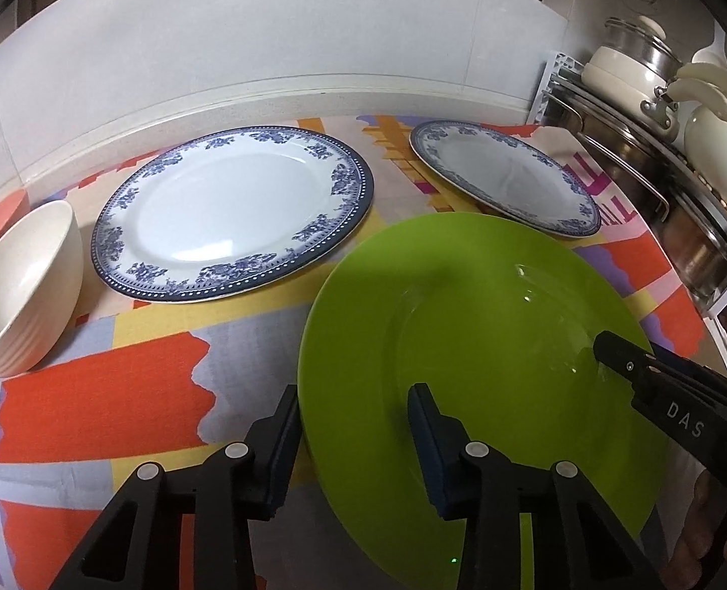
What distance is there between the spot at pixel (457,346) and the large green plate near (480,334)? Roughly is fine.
17 millimetres
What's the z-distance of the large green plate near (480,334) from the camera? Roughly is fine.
150 millimetres
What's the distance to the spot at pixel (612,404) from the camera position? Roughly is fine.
123 millimetres
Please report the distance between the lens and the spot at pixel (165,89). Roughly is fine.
213 millimetres
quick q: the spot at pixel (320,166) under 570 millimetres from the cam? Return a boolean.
true
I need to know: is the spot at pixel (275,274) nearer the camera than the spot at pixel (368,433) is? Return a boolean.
false
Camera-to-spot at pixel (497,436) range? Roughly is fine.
118 millimetres
